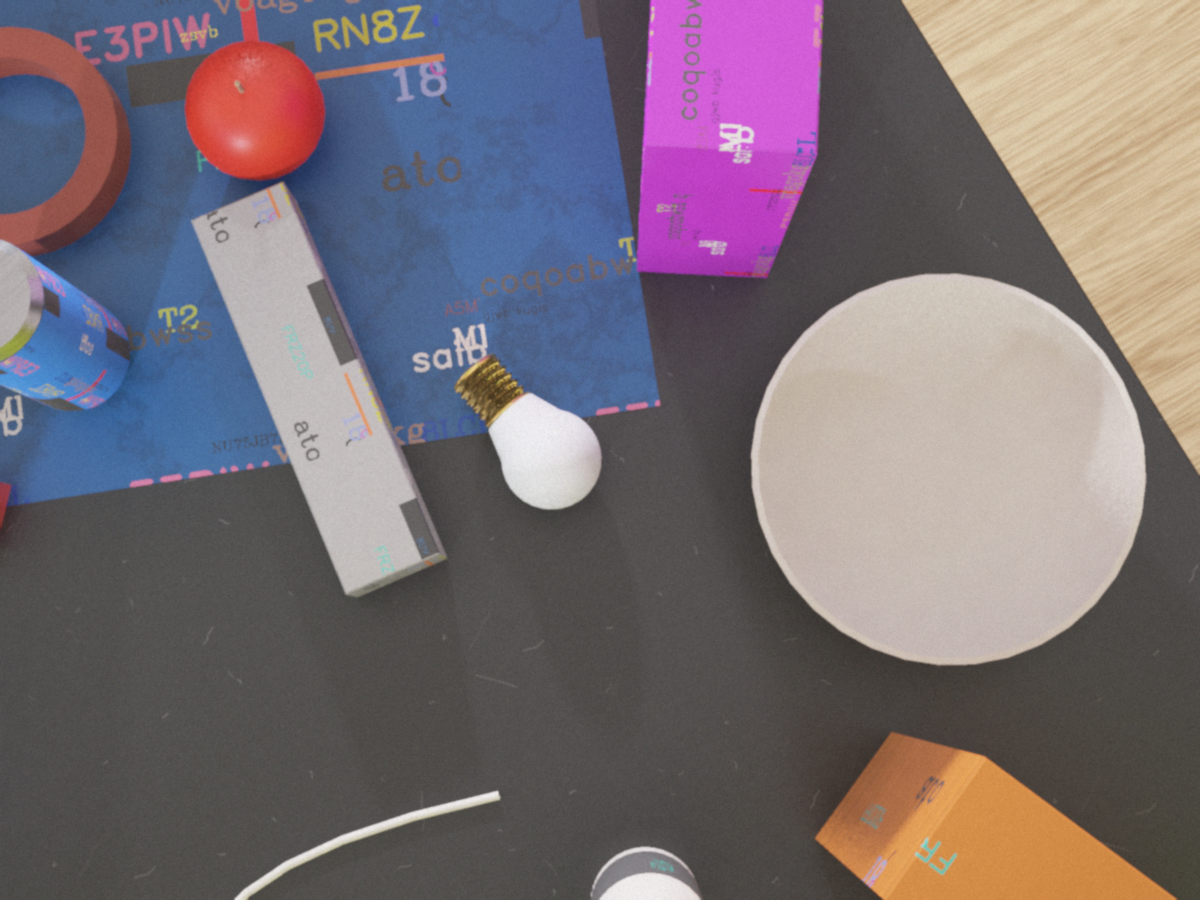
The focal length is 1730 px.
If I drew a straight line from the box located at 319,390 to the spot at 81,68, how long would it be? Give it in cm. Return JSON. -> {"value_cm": 19.5}
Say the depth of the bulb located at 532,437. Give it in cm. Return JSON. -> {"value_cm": 77.1}
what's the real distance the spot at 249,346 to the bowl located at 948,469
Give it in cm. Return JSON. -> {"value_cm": 32.7}
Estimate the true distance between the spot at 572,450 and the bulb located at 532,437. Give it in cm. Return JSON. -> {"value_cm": 1.9}
